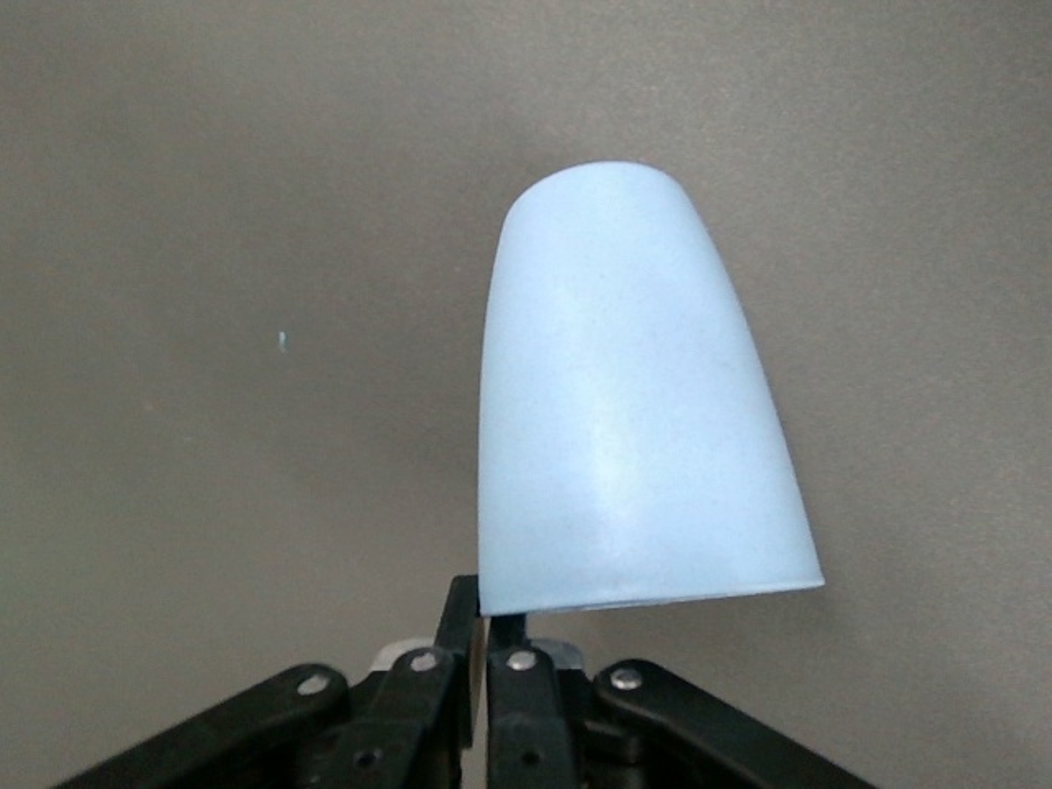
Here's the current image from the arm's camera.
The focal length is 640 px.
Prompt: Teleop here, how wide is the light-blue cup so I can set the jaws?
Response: 70 mm

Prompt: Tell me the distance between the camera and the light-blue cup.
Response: 136 mm

